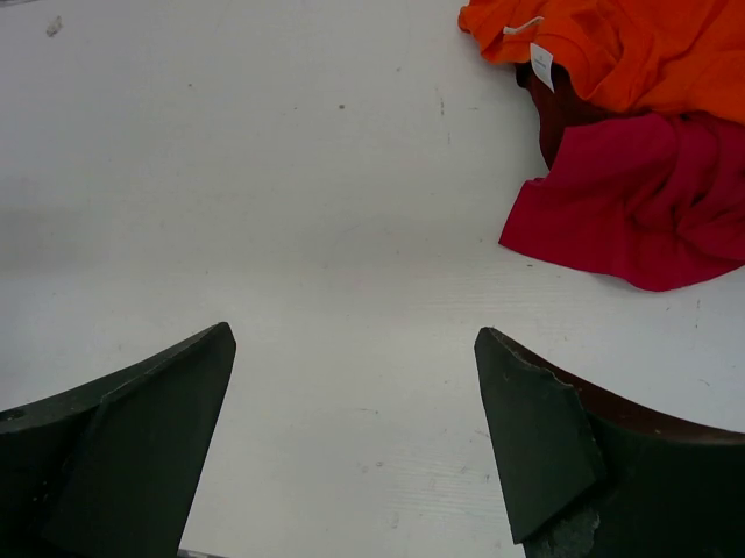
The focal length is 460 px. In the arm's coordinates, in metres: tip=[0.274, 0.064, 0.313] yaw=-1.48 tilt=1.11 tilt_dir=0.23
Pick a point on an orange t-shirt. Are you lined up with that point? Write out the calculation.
Orange t-shirt: at (668, 57)
Going straight down, the gripper lands at: (449, 366)
Offset right in the image ≈ 0.184 m
Offset up in the image ≈ 0.230 m
Image right, in the arm's axes = (cos(yaw), sin(yaw)) = (cos(-1.48), sin(-1.48)) = (0.091, -0.996)
Image up, in the arm's axes = (-sin(yaw), cos(yaw)) = (0.996, 0.091)
Move = offset right × image right + offset up × image up = 0.184 × (0.091, -0.996) + 0.230 × (0.996, 0.091) = (0.246, -0.162) m
Target = tip + move = (0.274, 0.064) + (0.246, -0.162) = (0.520, -0.098) m
Distance to move = √(0.246² + (-0.162)²) = 0.295 m
Lined up (within 0.02 m)? 0.295 ≥ 0.02, so no
